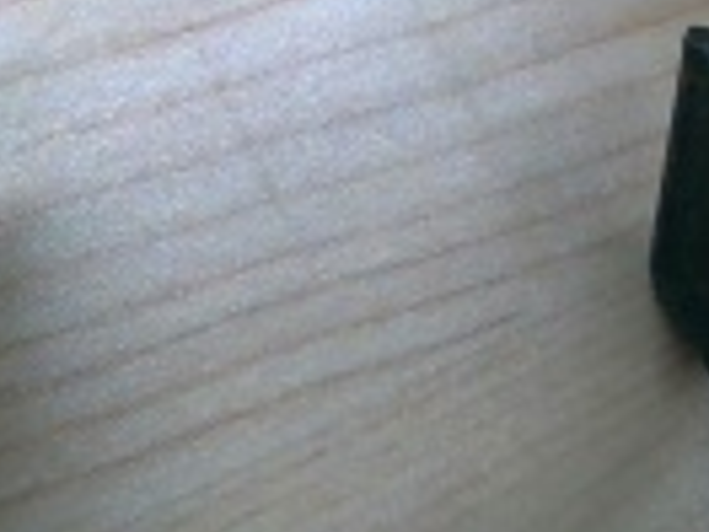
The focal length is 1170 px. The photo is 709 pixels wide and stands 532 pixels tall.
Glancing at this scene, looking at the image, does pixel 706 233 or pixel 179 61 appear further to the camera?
pixel 179 61

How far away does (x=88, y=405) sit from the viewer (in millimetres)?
99

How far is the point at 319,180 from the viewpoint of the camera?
109 mm

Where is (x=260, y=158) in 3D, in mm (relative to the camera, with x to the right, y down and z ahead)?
(-9, -10, 109)

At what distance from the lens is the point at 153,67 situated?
111 mm

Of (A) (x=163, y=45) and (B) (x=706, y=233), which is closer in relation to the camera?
(B) (x=706, y=233)

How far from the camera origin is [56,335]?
0.101m

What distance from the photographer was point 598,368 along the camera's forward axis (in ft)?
0.345

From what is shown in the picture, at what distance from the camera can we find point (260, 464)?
99 millimetres

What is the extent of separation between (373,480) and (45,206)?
38 mm

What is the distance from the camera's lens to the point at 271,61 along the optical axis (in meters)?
0.112

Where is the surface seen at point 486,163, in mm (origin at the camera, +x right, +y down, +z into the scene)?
(12, -10, 111)

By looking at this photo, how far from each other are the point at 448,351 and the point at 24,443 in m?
0.037

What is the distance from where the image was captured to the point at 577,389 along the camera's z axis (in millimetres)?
104

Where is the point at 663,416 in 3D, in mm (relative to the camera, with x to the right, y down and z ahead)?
(26, 13, 104)

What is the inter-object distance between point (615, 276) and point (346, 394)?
0.088 ft

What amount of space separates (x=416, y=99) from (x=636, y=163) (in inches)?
0.85

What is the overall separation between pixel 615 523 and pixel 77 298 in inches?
1.94

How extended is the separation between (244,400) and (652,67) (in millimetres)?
52

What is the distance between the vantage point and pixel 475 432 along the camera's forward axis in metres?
0.102
